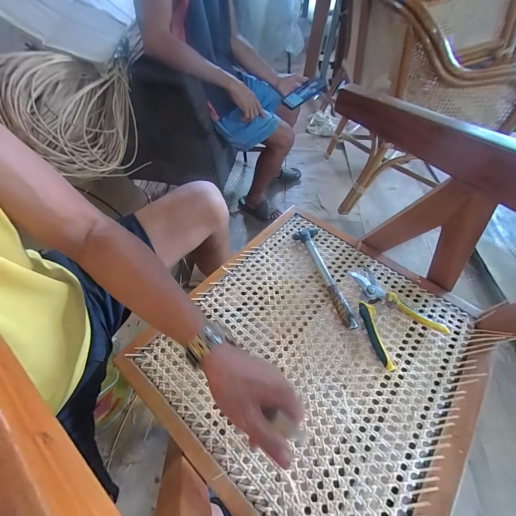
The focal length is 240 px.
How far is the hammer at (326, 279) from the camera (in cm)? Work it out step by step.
Edge pixels: (301, 229), (357, 326)
Physical size parallel to the image plane ≈ 22.6 cm
Apparent size = √((357 - 301)² + (326 - 229)²) = 112 px
Depth = focal length · physical size / apparent size = 240 · 22.6 / 112 = 48.4 cm
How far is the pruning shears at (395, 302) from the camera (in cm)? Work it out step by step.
Edge pixels: (349, 271), (449, 333)
Physical size parallel to the image plane ≈ 21.6 cm
Apparent size = √((449 - 349)² + (333 - 271)²) = 118 px
Depth = focal length · physical size / apparent size = 240 · 21.6 / 118 = 43.9 cm
